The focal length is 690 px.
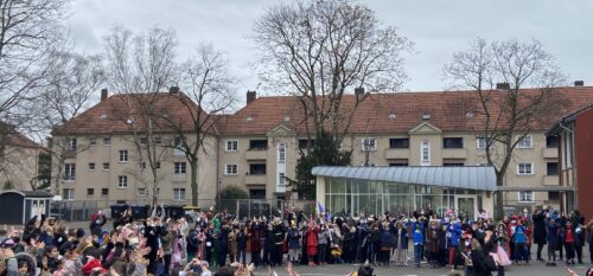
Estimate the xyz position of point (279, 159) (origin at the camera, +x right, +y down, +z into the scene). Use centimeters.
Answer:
(-163, 204, 6635)

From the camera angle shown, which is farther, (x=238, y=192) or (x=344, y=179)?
(x=238, y=192)

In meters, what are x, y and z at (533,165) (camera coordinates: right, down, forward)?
(20.94, 2.41, 60.35)

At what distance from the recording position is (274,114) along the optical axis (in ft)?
226

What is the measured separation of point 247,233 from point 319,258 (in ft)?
8.87

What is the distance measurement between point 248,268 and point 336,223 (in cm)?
1776

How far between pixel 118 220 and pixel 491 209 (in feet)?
60.8

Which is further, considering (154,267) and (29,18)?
(29,18)

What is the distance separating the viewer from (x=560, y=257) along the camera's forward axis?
23.8 meters

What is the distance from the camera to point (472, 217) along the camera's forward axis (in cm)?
3125

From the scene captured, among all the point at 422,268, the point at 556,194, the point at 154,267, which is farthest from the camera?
the point at 556,194

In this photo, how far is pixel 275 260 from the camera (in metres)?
23.2

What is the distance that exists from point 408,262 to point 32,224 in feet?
40.4

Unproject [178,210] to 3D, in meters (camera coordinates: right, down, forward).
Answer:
(-7.02, 4.31, 41.69)

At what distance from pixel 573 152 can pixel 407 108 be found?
1248 inches

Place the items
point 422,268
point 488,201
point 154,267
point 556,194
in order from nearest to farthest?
point 154,267 < point 422,268 < point 488,201 < point 556,194

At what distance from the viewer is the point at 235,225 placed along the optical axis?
23.1m

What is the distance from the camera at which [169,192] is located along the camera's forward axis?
6701 centimetres

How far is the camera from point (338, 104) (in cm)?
4732

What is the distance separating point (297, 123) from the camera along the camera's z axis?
6339 centimetres

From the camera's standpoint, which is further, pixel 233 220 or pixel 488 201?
pixel 488 201

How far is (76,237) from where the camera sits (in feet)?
50.6

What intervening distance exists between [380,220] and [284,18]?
25.5 meters
